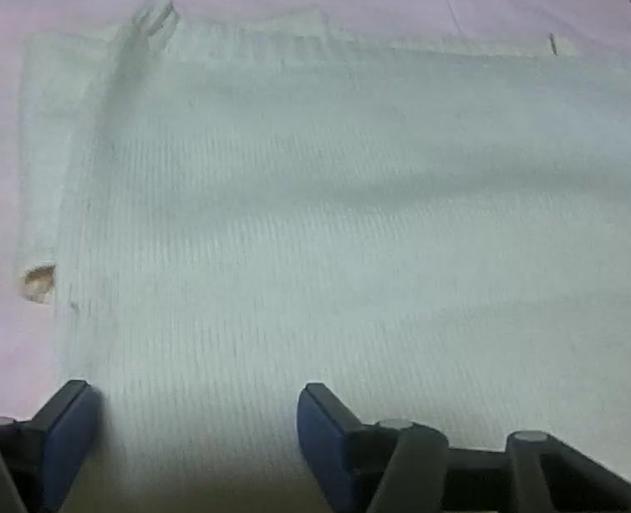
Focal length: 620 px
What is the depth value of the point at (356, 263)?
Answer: It's about 20.4 cm away.
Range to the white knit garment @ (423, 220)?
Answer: I'd estimate 22.2 cm.
